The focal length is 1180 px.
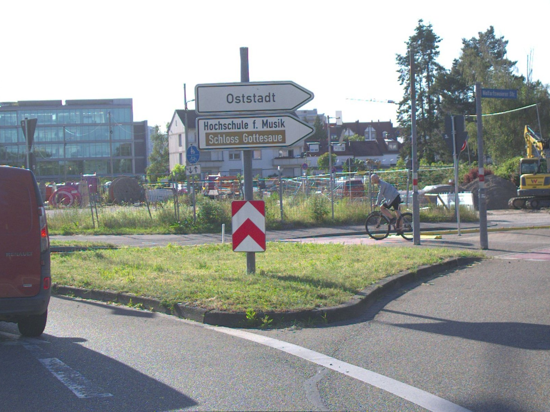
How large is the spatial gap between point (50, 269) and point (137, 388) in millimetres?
2950

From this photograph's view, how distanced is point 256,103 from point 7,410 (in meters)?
9.97

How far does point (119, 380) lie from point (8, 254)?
103 inches

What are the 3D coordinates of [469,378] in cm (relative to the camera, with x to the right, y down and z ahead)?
(147, 130, 894)

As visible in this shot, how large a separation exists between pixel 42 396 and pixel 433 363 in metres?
3.29

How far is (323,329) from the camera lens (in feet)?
40.4

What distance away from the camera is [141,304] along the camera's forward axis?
1537 cm

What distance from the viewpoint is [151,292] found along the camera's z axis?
15539 mm

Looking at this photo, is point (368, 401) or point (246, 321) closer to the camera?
point (368, 401)

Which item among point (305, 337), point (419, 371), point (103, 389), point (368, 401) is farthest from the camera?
point (305, 337)

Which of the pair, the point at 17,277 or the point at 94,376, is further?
the point at 17,277

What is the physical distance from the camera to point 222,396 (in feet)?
27.3

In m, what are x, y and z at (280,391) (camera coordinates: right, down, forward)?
(0.04, 1.33, 8.50)

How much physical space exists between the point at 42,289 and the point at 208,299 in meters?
3.31

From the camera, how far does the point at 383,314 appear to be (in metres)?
13.6

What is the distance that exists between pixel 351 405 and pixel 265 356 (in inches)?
94.9

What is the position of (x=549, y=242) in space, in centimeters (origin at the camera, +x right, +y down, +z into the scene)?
(617, 81, 2662)

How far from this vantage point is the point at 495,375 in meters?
9.14

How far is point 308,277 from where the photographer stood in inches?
626

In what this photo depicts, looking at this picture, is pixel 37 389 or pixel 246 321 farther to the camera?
pixel 246 321

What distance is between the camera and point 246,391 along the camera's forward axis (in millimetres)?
8484

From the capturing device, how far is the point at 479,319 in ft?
42.2

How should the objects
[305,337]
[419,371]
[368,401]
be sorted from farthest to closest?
1. [305,337]
2. [419,371]
3. [368,401]
